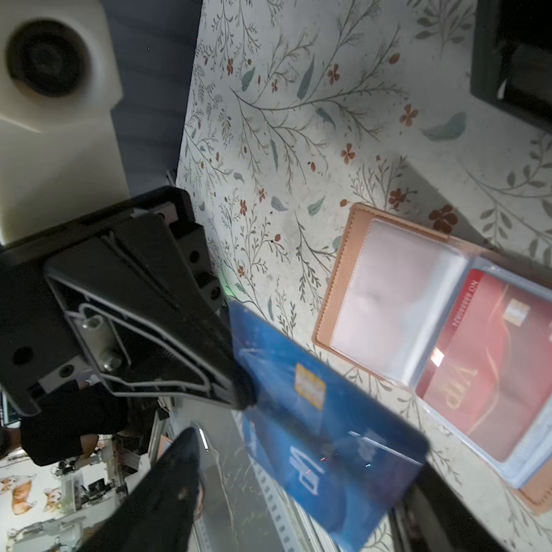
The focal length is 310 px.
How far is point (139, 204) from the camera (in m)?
0.144
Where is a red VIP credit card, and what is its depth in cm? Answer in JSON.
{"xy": [509, 343], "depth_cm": 15.8}
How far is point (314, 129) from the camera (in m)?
0.272
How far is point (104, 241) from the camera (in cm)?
11.7
